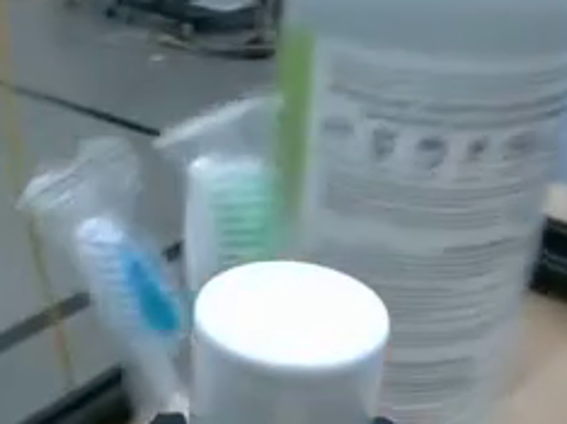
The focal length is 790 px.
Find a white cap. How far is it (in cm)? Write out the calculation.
Location: (287, 316)
Endpoints: (194, 377), (380, 386)
Apparent span = √((380 - 194)² + (386 - 377)²) = 186 px
Physical span ≈ 2.2 cm
Distance from the camera = focal length × physical span / apparent span = 790 × 2.2 / 186 = 9.3 cm
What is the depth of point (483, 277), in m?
0.28
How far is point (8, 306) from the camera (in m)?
2.00
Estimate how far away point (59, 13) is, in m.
4.73
